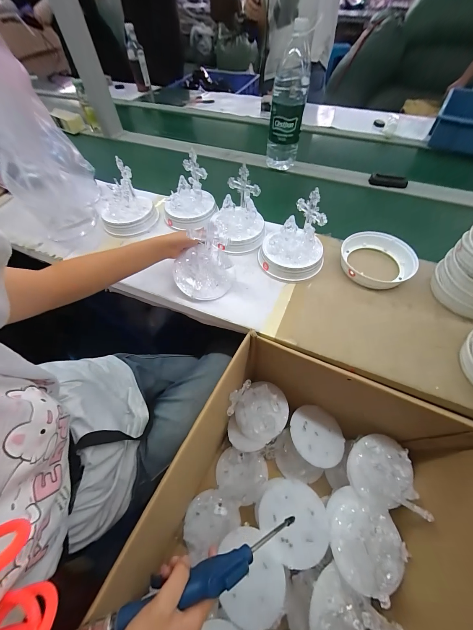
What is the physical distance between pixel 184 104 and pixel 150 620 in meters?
1.683

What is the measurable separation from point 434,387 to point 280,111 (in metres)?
0.804

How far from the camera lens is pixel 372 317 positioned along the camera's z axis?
1.586ft

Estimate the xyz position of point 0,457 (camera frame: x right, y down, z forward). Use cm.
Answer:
(-19.8, 12.0, 19.8)

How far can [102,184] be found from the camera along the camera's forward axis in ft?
2.602

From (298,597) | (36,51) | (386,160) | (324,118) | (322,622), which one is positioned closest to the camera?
(322,622)

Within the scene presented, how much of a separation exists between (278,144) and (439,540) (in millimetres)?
994

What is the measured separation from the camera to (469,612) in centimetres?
31.4

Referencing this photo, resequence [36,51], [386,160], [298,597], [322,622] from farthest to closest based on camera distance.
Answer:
[36,51]
[386,160]
[298,597]
[322,622]

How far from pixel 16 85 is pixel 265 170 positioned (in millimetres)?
674

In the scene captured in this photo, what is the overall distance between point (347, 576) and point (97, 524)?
443 mm

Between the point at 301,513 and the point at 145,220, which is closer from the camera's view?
the point at 301,513

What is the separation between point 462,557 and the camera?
0.338m

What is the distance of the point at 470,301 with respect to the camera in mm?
442

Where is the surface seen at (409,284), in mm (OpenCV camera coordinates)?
(382, -67, 519)

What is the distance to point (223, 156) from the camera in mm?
909

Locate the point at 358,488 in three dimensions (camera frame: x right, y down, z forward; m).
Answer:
(0.245, 0.349, 0.472)

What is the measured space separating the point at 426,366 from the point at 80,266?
2.069ft

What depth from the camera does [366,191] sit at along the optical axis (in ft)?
2.496

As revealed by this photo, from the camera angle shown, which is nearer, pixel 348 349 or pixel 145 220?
pixel 348 349

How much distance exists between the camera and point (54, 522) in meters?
0.273

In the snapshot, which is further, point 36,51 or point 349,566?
point 36,51

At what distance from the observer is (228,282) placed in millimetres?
512
